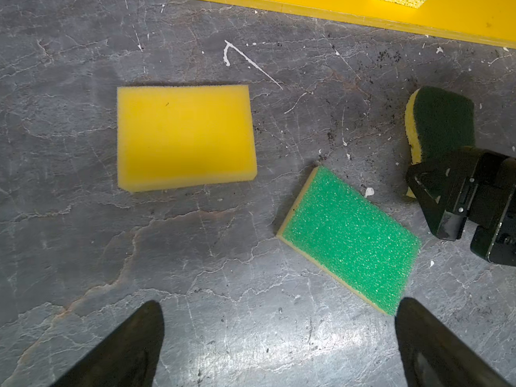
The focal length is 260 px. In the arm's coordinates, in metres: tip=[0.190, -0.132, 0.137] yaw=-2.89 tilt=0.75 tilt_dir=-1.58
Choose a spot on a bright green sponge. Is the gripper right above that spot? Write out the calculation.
Bright green sponge: at (349, 237)
Spot straight below the gripper: (241, 277)
Gap right in the picture ≈ 0.089 m
Gap up in the picture ≈ 0.029 m
Picture right, in the arm's axes = (cos(yaw), sin(yaw)) = (cos(-2.89), sin(-2.89)) = (-0.969, -0.249)
Picture up, in the arm's axes = (-sin(yaw), cos(yaw)) = (0.249, -0.969)
Move = gap right · picture right + gap up · picture up = 0.089 · (-0.969, -0.249) + 0.029 · (0.249, -0.969) = (-0.079, -0.050) m
New position = tip + move = (0.190, -0.132) + (-0.079, -0.050) = (0.111, -0.182) m
Distance to move = √((-0.079)² + (-0.050)²) = 0.093 m
Lined up (within 0.02 m)? 0.093 ≥ 0.02, so no
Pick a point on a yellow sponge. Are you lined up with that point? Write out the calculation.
Yellow sponge: at (185, 138)
Spot straight below the gripper: (241, 277)
Gap right in the picture ≈ -0.047 m
Gap up in the picture ≈ 0.098 m
Picture right, in the arm's axes = (cos(yaw), sin(yaw)) = (cos(-2.89), sin(-2.89)) = (-0.969, -0.249)
Picture up, in the arm's axes = (-sin(yaw), cos(yaw)) = (0.249, -0.969)
Move = gap right · picture right + gap up · picture up = -0.047 · (-0.969, -0.249) + 0.098 · (0.249, -0.969) = (0.070, -0.083) m
New position = tip + move = (0.190, -0.132) + (0.070, -0.083) = (0.260, -0.215) m
Distance to move = √(0.070² + (-0.083)²) = 0.109 m
Lined up (within 0.02 m)? 0.109 ≥ 0.02, so no
